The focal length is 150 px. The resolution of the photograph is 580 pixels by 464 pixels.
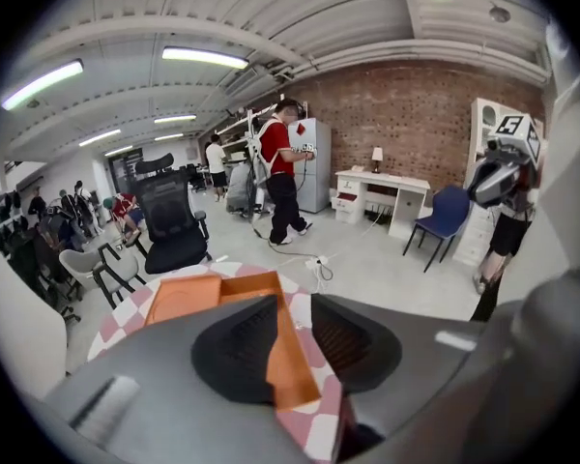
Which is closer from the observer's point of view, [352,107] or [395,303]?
[395,303]

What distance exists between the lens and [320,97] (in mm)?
1934

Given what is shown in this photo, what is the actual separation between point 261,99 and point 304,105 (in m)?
1.436

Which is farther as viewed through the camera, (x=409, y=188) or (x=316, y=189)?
(x=316, y=189)

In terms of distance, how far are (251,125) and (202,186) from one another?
4274mm

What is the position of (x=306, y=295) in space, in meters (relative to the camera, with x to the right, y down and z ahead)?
(0.037, 0.143, 0.313)

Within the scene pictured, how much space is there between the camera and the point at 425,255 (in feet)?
4.291

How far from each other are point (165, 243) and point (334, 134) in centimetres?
275.5

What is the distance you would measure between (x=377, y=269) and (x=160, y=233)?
2.066 meters

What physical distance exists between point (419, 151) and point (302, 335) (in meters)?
2.453

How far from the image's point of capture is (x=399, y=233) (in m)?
1.640

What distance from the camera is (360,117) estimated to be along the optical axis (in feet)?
5.662

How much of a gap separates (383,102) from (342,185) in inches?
55.01

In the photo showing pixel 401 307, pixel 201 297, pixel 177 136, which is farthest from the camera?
pixel 177 136

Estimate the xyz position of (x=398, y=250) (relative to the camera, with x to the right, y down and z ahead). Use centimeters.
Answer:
(125.2, 23.0, 144.3)

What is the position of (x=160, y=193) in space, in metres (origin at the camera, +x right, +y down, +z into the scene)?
(-1.162, -0.330, 1.043)

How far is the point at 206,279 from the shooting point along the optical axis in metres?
0.265

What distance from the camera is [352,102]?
1678mm

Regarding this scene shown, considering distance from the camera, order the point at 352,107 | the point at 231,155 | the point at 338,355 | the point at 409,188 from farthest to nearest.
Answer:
the point at 231,155 > the point at 352,107 > the point at 409,188 > the point at 338,355

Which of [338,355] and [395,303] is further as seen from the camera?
[395,303]

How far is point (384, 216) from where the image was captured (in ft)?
6.809

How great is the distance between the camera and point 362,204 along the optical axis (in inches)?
80.93

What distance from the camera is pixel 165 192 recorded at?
1.067 m
